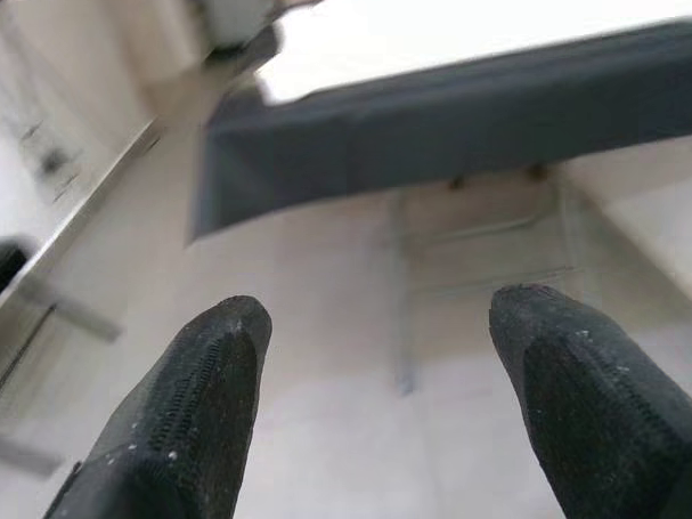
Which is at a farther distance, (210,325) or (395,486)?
(395,486)

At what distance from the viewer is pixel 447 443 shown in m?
0.86

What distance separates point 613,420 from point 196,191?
50.4 centimetres

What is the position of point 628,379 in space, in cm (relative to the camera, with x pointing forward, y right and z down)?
(6.3, 3.9, 1.6)

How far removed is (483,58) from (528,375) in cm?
53.4

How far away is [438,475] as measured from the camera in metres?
0.82

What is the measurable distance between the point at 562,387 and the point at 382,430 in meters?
0.88

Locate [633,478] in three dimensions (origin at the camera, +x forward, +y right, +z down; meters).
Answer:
(0.060, 0.037, 0.028)

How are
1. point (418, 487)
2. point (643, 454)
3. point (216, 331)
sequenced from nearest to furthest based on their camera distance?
point (643, 454)
point (216, 331)
point (418, 487)

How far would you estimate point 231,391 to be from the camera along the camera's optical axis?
7.7cm

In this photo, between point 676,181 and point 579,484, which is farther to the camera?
point 676,181

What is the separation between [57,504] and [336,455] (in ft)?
2.91

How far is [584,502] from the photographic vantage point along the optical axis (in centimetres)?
6.9

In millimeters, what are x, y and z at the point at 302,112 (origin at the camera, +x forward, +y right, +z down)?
(509, -46, -160)

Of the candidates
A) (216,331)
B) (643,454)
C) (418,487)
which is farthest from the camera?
(418,487)

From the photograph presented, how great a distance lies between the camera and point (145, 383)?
0.224 feet

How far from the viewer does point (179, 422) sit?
0.06 metres

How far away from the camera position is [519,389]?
0.290 ft

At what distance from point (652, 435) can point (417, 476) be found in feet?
2.81

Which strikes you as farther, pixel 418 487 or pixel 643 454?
pixel 418 487

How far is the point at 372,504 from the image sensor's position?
807 mm

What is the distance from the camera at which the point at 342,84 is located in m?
0.54

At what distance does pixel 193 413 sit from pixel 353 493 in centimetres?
85.4
